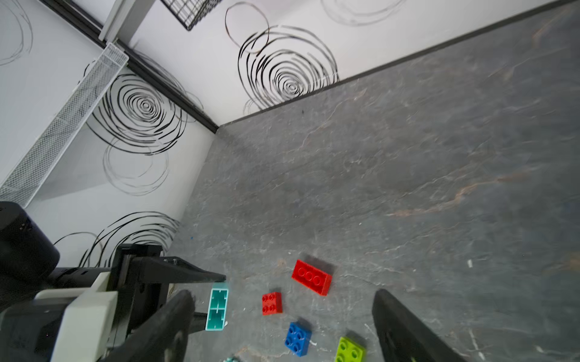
Quick sanity check: is the blue brick seen at (297, 342) closer than 200 millimeters to the end effector tips?
Nope.
